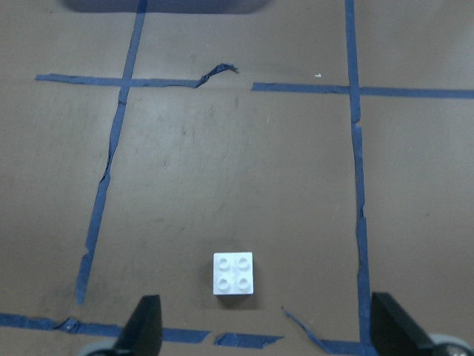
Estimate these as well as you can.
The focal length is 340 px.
The real width of the white block is roughly 3.1 cm.
The camera is separated from the white block by 27.3 cm.
